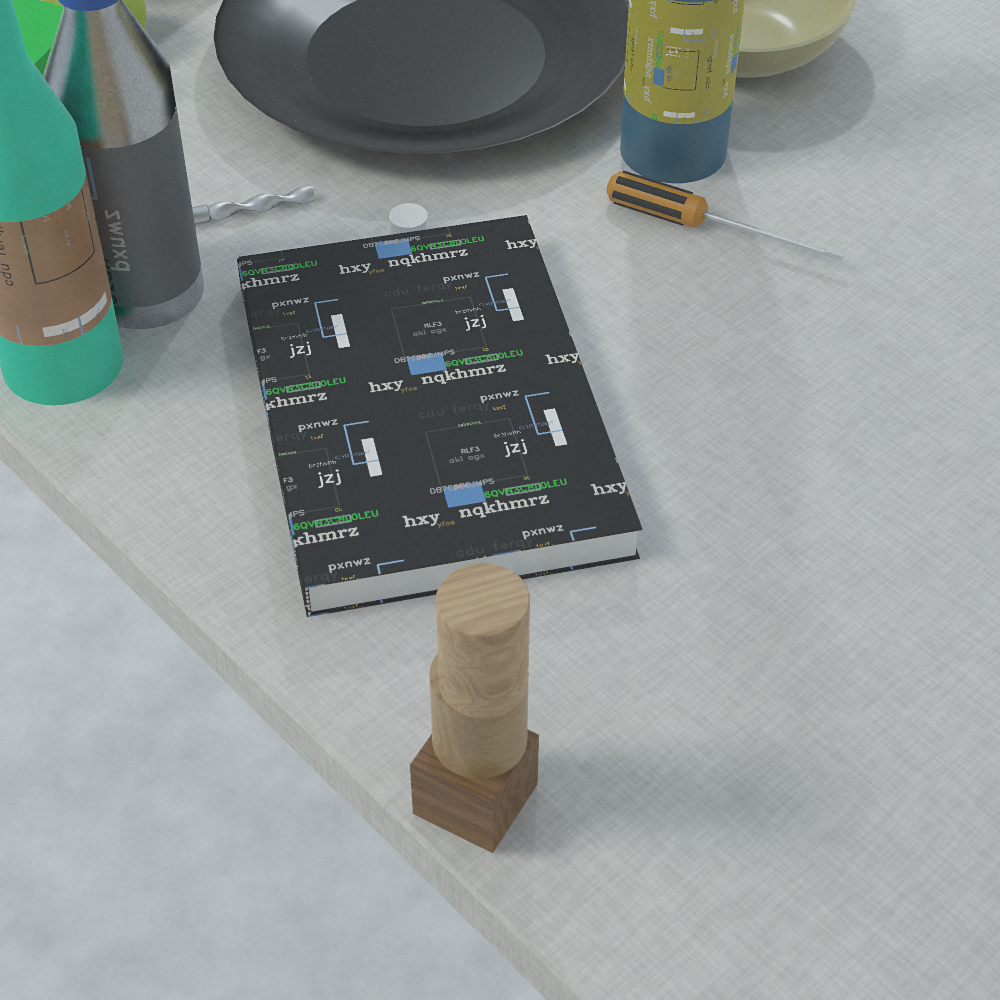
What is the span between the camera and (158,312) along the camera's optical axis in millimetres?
933

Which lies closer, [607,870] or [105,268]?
[607,870]

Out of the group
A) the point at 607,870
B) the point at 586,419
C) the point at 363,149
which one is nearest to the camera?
the point at 607,870

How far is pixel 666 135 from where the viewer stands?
39.18 inches

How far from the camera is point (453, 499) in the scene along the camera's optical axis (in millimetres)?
834

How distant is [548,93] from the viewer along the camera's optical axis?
3.472 ft

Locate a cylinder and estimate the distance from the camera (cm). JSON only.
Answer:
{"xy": [483, 640], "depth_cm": 64.7}

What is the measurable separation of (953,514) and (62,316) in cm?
42.5

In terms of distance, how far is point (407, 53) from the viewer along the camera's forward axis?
3.584 feet

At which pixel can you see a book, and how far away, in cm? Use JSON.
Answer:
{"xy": [429, 414], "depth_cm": 86.9}

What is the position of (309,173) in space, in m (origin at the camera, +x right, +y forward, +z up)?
(-0.106, 1.023, 0.181)

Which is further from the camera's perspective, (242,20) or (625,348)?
(242,20)

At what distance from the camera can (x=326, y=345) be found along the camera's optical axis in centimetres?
90.1

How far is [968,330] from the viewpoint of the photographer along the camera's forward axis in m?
0.94

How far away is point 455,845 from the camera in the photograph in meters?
0.74

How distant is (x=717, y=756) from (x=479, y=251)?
31.2 centimetres

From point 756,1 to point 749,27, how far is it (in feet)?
0.08

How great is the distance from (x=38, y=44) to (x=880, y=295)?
0.47 m

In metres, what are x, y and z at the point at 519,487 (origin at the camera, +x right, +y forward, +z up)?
(0.009, 0.839, 0.006)
